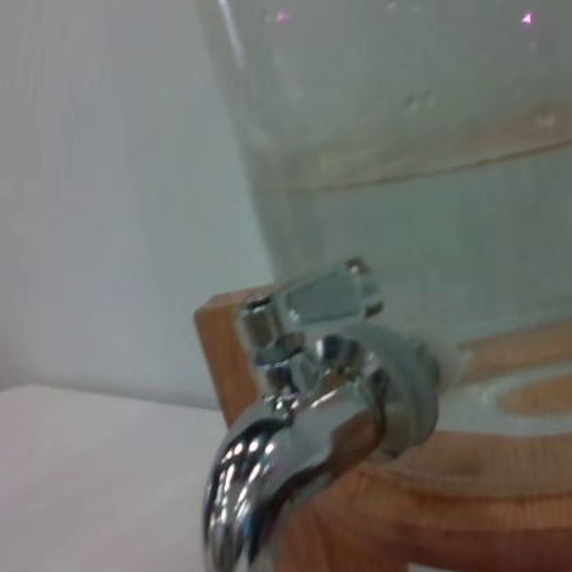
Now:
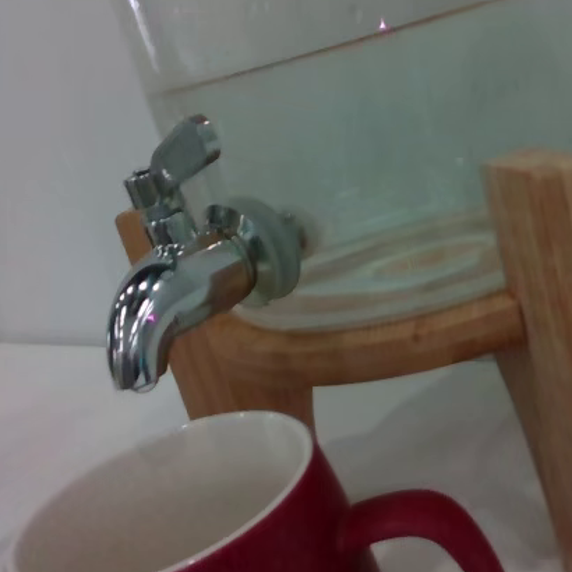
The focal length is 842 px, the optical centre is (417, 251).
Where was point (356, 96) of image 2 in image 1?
[528, 213]
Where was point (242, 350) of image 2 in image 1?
[352, 506]
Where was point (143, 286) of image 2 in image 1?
[253, 446]
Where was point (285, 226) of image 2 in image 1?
[417, 360]
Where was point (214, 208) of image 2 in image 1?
[333, 340]
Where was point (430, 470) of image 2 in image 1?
out of view
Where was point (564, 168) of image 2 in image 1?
out of view
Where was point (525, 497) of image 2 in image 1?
out of view
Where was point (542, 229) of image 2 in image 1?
out of view
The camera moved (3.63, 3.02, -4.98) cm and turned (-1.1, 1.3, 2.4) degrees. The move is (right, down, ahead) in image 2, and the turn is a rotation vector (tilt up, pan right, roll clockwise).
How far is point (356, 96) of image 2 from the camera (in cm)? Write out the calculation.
In image 1: (528, 213)
Lens distortion: small
Without the rotation = (528, 213) rotated by (1.1, -1.3, -2.4) degrees = (507, 193)
Shift in x = 507 - 356 = 151 px
Pixels from centre = 507 - 417 = 90 px
Depth = (focal length * move right - pixels from centre * move ahead) / shift = (842 * 3.63 - 90 * (-4.98)) / 151 = (3056.46 - (-448.2)) / 151 = 3504.66 / 151 = 23.2 cm
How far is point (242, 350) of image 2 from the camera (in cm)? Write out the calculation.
In image 1: (352, 506)
Lens distortion: small
Without the rotation = (352, 506) rotated by (1.1, -1.3, -2.4) degrees = (344, 492)
Shift in y = 492 - 350 = 142 px
Pixels from centre = 492 - 251 = 241 px
Depth = (focal length * move down - pixels from centre * move ahead) / shift = (842 * 3.02 - 241 * (-4.98)) / 142 = (2542.84 - (-1200.18)) / 142 = 3743.02 / 142 = 26.4 cm
